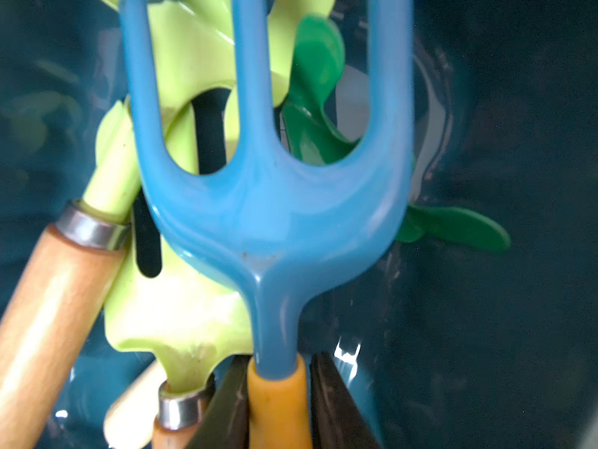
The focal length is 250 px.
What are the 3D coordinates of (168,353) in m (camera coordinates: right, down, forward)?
(-0.052, 0.048, 0.097)

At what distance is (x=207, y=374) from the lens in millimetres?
98

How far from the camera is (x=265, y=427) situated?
2.78 inches

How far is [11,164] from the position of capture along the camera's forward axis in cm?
8.2

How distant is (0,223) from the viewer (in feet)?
0.281

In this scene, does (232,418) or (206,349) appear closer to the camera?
(232,418)

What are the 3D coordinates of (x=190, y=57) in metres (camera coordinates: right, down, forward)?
(-0.033, -0.047, 0.074)

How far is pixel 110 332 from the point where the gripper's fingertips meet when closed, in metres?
0.071

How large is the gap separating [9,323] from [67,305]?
18 millimetres

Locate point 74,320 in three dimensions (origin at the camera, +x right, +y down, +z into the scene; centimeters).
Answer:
(-7.8, 3.1, 8.3)

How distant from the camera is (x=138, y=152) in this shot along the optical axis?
0.069 m

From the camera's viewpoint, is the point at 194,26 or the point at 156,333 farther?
the point at 156,333

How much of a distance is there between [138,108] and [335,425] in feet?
0.308

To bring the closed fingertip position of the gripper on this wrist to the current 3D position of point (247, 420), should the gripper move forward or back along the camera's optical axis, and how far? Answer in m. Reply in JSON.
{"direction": "back", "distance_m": 0.020}

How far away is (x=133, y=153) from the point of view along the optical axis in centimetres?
7.7

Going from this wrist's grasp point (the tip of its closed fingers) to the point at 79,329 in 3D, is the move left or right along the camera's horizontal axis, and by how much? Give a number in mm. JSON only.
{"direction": "left", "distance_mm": 74}

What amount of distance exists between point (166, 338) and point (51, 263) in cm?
4.6

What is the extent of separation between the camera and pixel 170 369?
0.319ft

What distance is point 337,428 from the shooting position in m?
0.063

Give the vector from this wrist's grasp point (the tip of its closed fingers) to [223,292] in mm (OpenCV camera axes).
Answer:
(-26, -25, 4)

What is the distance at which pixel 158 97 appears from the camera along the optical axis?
2.69 inches

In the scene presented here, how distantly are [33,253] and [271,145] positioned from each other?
0.284 ft

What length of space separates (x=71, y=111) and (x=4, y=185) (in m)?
0.033

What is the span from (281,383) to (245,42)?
86 mm
